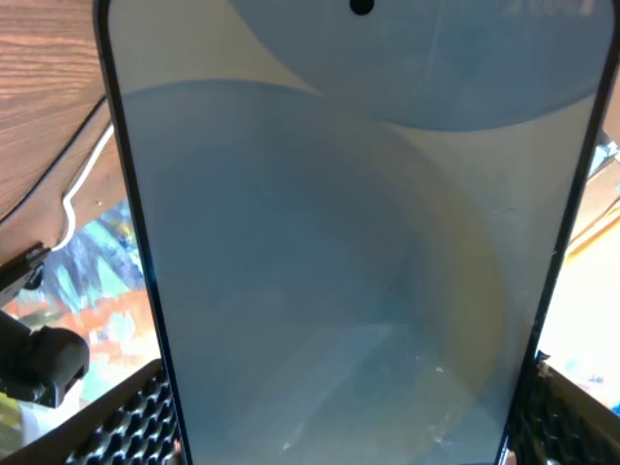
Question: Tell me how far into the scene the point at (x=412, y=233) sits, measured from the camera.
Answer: Around 7.1 cm

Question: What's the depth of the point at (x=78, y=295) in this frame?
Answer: Around 112.2 cm

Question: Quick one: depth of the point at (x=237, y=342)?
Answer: Around 8.3 cm

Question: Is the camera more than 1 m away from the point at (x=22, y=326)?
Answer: No

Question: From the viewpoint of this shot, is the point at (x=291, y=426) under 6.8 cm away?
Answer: No

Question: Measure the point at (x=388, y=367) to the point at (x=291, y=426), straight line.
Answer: Around 2.7 cm

